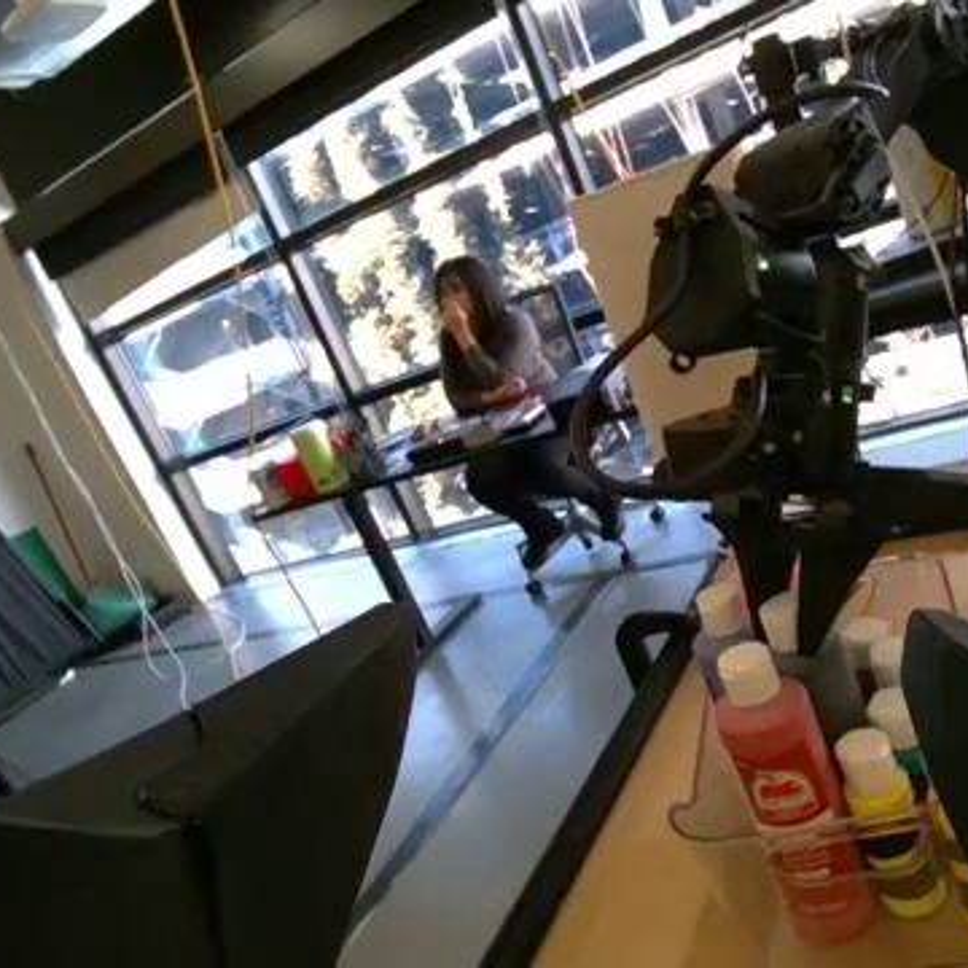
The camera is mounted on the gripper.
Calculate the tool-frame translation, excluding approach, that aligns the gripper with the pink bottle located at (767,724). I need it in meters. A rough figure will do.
Right 0.08 meters; down 0.20 meters.
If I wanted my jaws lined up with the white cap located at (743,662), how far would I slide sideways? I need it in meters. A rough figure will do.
Right 0.07 meters.
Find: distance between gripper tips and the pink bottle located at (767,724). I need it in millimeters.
About 346 millimeters.
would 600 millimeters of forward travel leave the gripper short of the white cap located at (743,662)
No.
